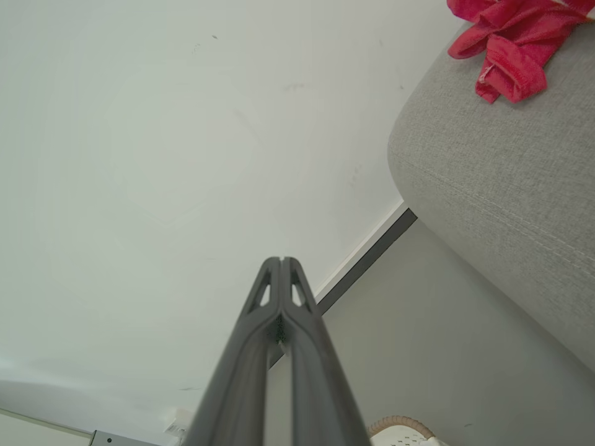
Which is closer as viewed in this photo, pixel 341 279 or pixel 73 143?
pixel 73 143

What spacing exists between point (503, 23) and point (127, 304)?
0.875m

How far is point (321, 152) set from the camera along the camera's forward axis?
0.672 m

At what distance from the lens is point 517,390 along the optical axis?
16.66 inches

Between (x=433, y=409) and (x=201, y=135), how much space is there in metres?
0.667

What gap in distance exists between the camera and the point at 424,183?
339 millimetres

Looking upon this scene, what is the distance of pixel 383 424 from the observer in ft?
1.321

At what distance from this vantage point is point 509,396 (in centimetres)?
42.6

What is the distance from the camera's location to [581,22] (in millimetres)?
209

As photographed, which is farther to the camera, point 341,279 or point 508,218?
point 341,279

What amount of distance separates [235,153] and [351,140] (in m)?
0.248

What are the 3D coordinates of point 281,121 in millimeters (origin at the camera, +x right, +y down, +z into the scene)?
(-36, -205, 630)

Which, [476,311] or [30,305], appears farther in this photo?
[30,305]

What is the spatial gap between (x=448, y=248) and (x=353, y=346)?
0.316 metres

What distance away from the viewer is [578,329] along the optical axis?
0.640 ft

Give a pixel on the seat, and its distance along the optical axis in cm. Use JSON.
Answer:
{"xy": [540, 186], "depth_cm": 21.0}

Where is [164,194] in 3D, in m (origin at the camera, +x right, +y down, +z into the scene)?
(-0.292, -0.062, 0.653)

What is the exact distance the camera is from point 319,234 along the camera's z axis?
0.762 m
